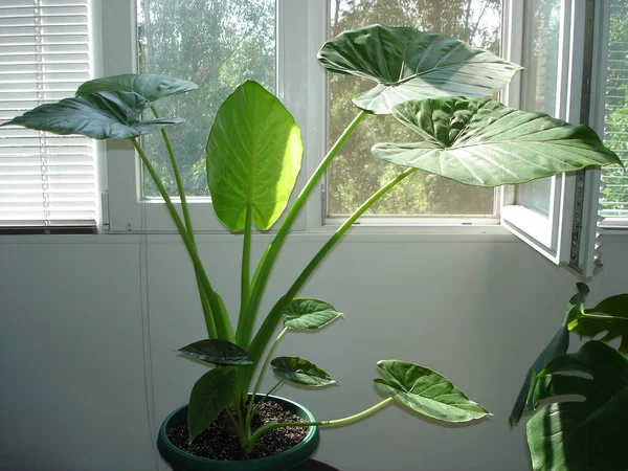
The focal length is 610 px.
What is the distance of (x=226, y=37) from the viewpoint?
1537mm

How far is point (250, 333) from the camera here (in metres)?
1.06

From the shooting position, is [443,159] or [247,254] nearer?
[443,159]

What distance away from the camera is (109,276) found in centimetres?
156

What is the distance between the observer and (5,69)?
5.07 feet

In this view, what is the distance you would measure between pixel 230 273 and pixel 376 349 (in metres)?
0.42

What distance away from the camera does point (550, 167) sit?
0.67m

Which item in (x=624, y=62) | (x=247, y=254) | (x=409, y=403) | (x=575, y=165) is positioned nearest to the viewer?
(x=575, y=165)

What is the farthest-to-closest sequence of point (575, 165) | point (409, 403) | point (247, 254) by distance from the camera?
point (247, 254), point (409, 403), point (575, 165)

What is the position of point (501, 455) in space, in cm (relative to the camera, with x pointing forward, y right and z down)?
(161, 49, 58)

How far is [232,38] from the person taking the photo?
5.05 feet

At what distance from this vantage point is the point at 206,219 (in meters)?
1.54

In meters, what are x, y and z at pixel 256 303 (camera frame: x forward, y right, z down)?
(1.05, -0.10, 0.12)

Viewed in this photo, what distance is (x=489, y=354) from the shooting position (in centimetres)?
159

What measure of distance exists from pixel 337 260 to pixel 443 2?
709 mm

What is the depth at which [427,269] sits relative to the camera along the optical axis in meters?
1.56

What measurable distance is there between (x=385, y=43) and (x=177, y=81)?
1.30 ft

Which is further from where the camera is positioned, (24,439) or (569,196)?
(24,439)

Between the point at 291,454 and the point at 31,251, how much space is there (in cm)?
97

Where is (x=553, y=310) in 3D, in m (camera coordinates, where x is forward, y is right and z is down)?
(1.57, 0.61, 0.19)

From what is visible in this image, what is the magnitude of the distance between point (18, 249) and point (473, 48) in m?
1.20

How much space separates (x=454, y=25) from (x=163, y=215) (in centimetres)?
89
